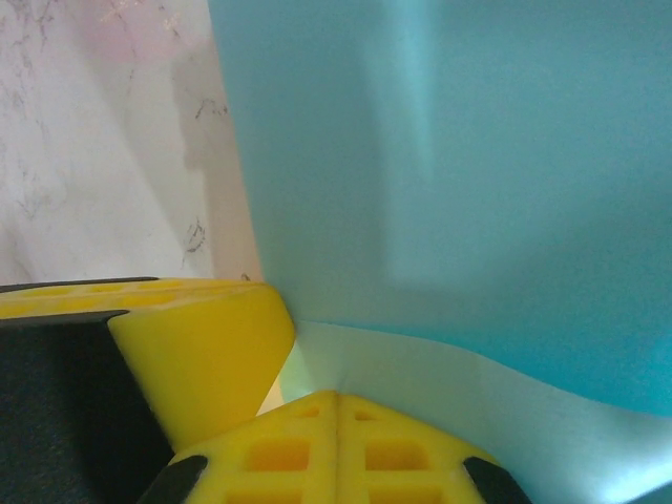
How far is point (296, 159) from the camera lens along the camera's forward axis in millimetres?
89

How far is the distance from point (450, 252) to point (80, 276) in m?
0.208

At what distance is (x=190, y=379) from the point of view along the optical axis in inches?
2.76

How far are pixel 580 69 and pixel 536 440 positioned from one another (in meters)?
0.054

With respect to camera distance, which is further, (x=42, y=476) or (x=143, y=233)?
(x=143, y=233)

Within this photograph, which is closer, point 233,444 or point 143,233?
point 233,444

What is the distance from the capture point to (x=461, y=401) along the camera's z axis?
72 mm

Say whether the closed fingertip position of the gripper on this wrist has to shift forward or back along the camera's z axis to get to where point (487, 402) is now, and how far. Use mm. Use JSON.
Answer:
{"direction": "back", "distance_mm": 24}

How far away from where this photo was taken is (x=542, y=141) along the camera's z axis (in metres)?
0.056

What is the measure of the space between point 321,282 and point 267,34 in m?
0.055

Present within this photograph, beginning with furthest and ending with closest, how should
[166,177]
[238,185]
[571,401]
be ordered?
[166,177]
[238,185]
[571,401]

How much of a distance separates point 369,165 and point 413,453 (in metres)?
0.052

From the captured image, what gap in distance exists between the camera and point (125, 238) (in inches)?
6.36

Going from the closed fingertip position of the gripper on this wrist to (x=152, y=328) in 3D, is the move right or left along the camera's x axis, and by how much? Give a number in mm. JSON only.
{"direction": "left", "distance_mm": 30}

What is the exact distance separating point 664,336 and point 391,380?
1.80 inches

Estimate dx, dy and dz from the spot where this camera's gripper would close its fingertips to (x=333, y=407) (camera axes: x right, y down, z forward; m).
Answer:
(-0.001, -0.006, -0.012)

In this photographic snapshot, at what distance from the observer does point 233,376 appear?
0.078 metres

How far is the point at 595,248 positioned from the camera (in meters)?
0.054

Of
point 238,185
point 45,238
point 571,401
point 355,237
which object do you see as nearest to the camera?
point 571,401

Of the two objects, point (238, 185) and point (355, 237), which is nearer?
point (355, 237)

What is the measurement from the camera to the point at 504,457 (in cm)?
6.8

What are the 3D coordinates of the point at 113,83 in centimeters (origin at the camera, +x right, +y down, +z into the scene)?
(-7.7, -6.0, 14.3)

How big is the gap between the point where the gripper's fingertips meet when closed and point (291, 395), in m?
0.017

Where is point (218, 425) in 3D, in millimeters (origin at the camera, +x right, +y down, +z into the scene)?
(-21, 30, 73)

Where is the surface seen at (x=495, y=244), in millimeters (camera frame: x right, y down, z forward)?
(25, -2, 63)

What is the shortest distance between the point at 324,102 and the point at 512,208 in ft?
0.137

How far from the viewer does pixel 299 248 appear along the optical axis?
0.094 metres
